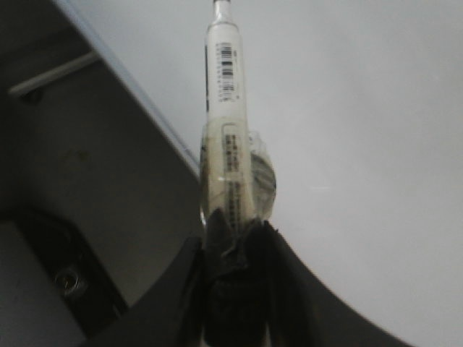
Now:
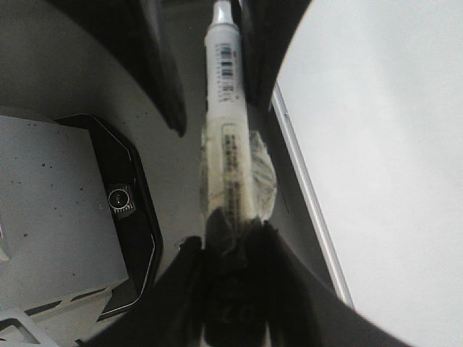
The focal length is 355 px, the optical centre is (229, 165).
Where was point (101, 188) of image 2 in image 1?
[43, 276]
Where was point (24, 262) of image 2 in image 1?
out of view
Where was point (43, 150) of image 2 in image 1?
out of view
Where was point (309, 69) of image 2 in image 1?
[188, 95]
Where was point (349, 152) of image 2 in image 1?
hidden
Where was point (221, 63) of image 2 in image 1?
moved
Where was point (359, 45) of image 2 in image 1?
hidden
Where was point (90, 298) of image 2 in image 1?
out of view
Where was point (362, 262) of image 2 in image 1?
hidden
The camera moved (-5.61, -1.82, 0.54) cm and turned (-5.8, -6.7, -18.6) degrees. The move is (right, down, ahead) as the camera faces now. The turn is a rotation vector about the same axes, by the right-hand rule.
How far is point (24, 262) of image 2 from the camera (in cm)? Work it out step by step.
In image 1: out of view, so can't triangulate
Estimated depth ≈ 52.4 cm
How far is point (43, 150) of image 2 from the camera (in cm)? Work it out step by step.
In image 1: out of view, so can't triangulate
Estimated depth ≈ 65.2 cm
